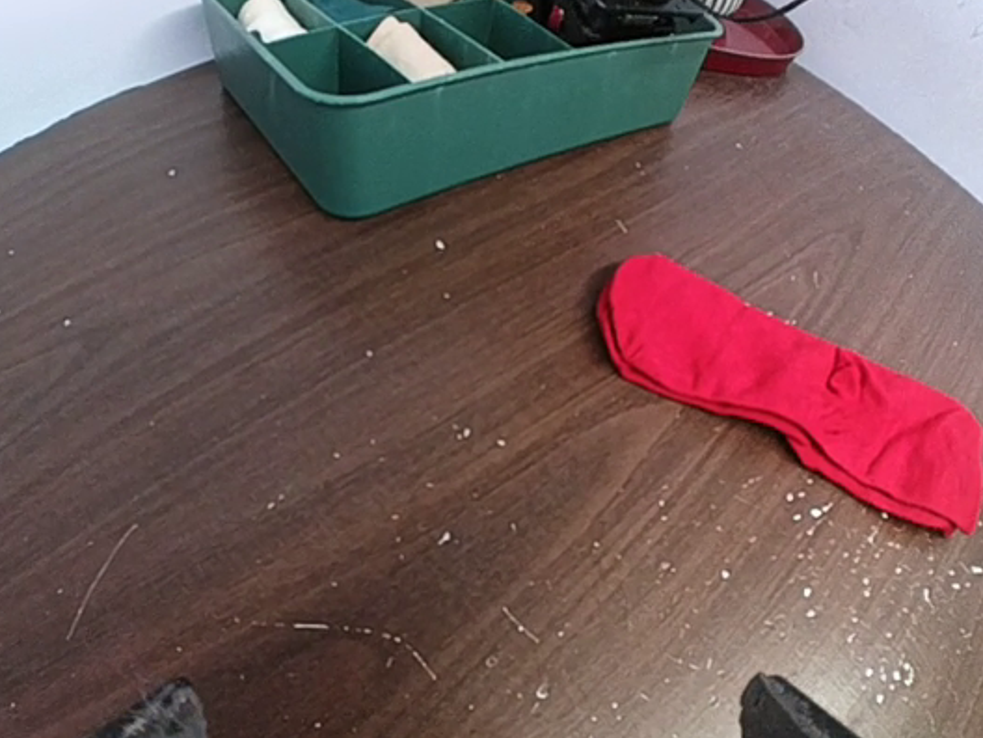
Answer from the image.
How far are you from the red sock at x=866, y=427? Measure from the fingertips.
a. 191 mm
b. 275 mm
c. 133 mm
b. 275 mm
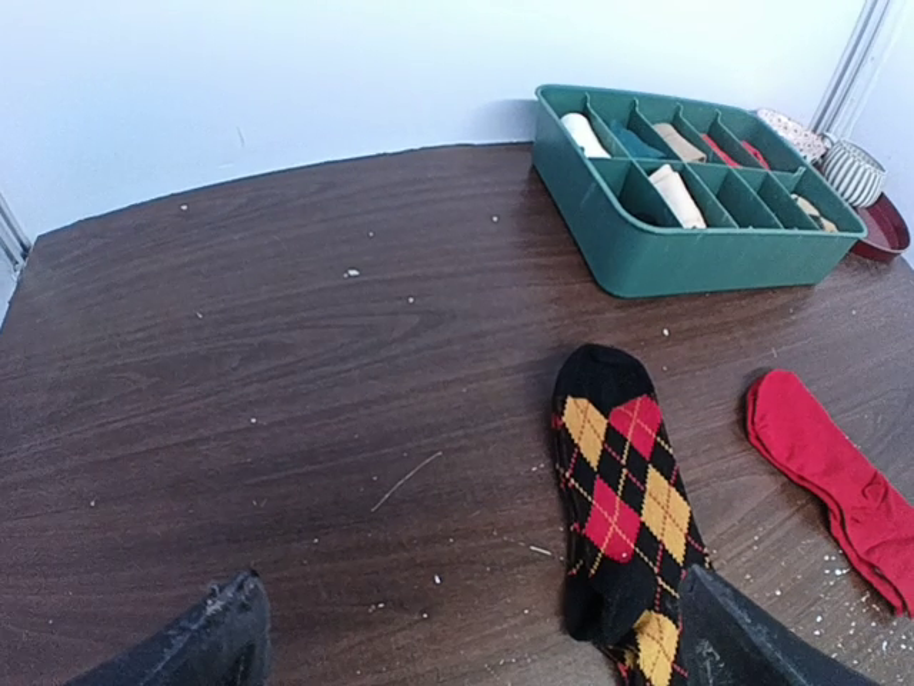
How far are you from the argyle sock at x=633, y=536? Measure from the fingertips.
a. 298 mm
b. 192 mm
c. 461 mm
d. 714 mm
b. 192 mm
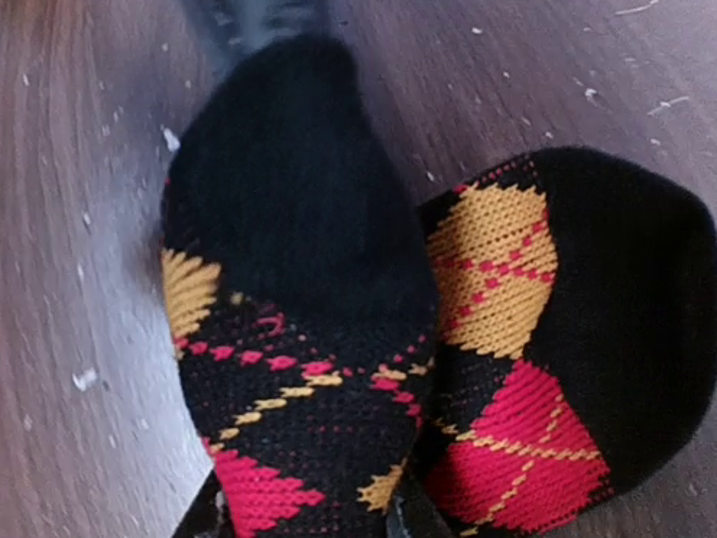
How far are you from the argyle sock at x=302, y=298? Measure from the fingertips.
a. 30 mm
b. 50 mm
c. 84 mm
b. 50 mm
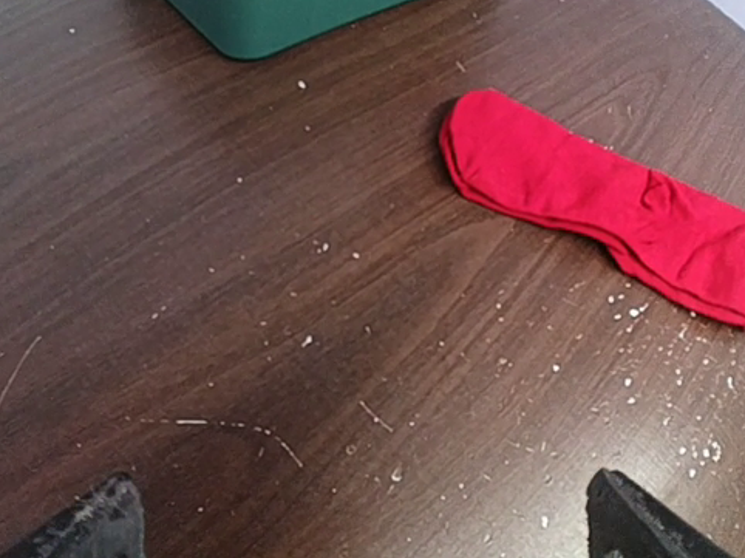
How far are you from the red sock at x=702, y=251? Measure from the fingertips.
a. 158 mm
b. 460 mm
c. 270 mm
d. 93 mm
c. 270 mm
